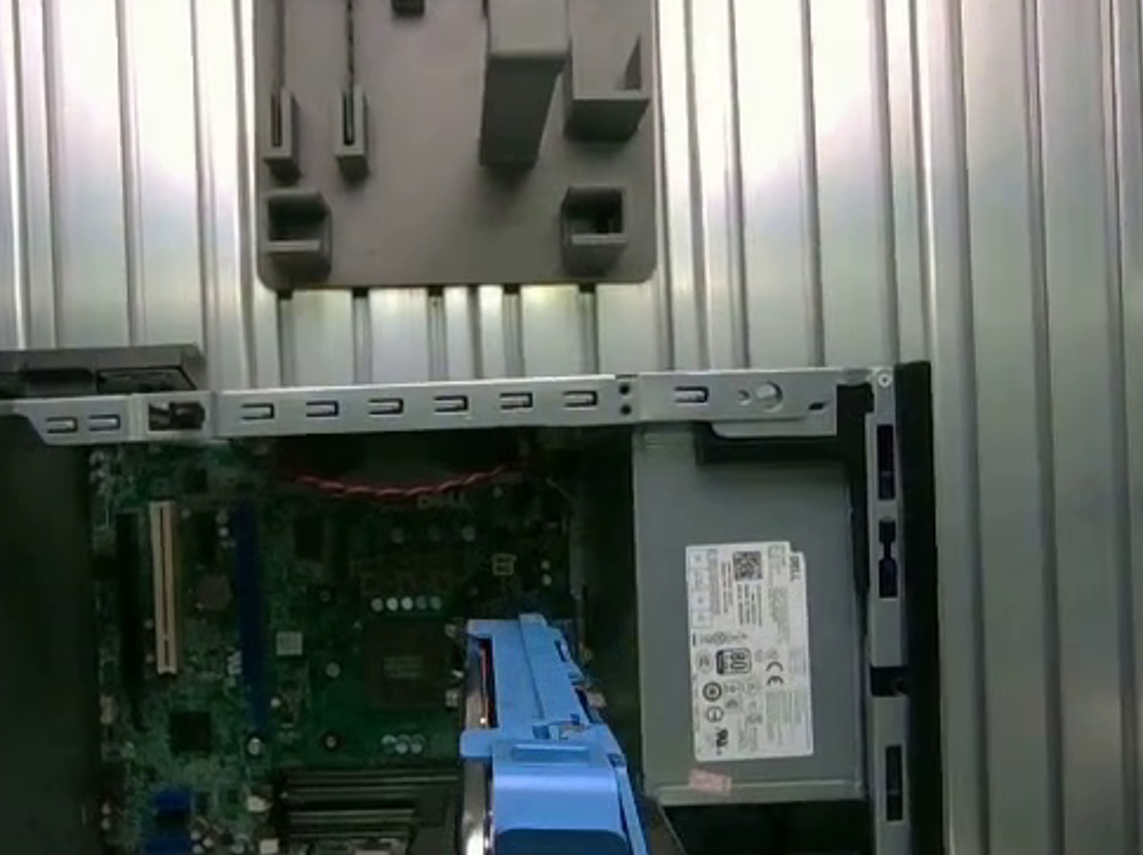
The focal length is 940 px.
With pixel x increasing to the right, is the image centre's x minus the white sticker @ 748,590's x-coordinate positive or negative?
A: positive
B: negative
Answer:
B
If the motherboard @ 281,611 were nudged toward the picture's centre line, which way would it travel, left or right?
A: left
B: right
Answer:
B
